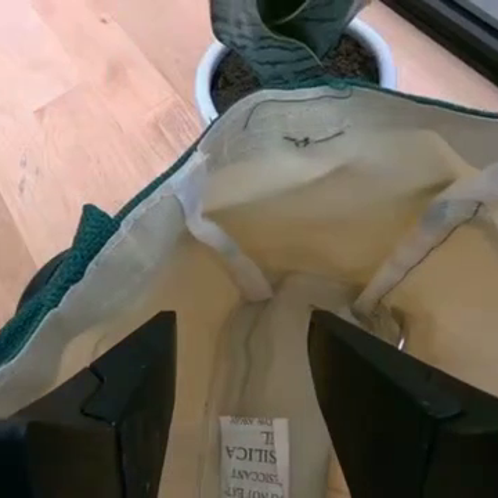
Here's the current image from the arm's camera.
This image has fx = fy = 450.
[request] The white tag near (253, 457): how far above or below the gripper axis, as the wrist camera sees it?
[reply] down by 0.109 meters
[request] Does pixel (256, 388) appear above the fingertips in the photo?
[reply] no
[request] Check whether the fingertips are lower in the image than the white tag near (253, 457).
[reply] no
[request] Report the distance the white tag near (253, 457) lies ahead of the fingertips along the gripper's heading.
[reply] 0.067 meters
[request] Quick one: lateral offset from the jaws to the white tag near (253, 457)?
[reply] right by 0.015 meters
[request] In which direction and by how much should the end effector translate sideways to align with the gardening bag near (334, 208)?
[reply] right by 0.033 meters
